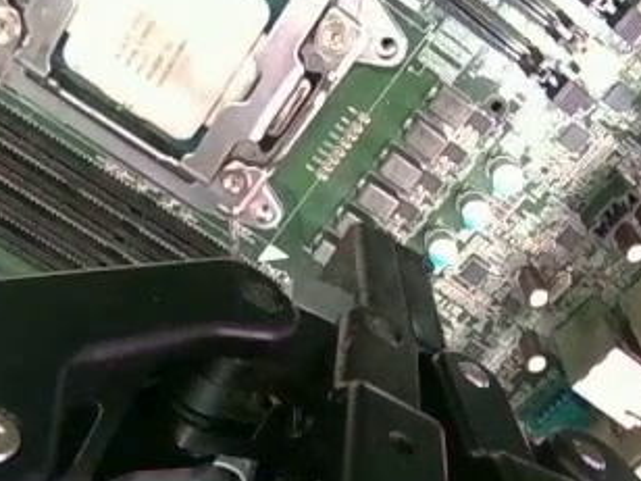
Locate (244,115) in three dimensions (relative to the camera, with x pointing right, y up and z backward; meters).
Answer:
(-0.020, 0.032, -0.217)

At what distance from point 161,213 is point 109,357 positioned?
0.149 metres

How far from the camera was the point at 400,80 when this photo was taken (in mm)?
218

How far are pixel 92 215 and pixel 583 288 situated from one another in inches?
5.64

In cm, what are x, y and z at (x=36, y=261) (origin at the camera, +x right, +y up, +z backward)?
(-8.4, -0.6, -24.5)

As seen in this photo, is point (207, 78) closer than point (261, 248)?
Yes

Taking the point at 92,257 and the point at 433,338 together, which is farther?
the point at 92,257

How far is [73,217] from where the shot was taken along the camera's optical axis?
0.237m

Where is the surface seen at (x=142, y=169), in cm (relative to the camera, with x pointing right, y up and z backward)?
(-4.9, 1.9, -23.1)

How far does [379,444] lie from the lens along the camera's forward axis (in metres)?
0.091

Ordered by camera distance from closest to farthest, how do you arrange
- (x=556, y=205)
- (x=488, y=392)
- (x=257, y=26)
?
(x=488, y=392), (x=257, y=26), (x=556, y=205)

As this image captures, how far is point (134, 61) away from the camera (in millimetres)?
212

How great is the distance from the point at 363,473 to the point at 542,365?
6.46 inches

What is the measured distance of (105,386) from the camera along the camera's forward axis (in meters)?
0.092

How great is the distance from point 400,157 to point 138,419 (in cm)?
12.8

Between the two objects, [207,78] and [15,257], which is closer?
[207,78]

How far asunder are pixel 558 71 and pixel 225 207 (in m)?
0.095

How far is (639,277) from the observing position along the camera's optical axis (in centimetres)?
23.6

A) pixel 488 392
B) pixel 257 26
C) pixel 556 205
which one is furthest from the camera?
pixel 556 205

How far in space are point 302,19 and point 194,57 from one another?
0.094 ft

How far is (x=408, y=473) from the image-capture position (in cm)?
8.8

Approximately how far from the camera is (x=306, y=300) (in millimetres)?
130

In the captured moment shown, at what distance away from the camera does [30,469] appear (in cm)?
7.0
